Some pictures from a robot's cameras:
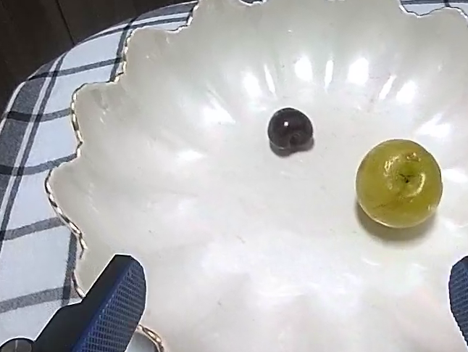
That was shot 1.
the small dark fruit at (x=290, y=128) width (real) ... 28 millimeters.
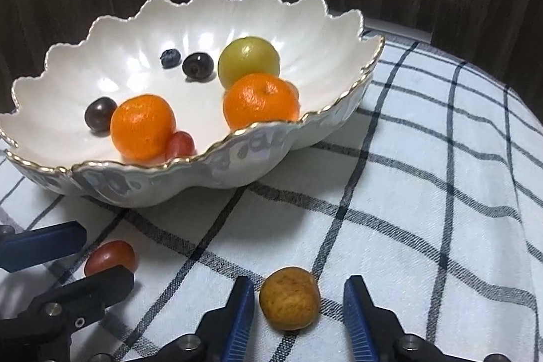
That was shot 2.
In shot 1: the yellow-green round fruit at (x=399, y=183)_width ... 47 millimeters.
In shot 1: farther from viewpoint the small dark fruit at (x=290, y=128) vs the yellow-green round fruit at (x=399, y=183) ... The small dark fruit.
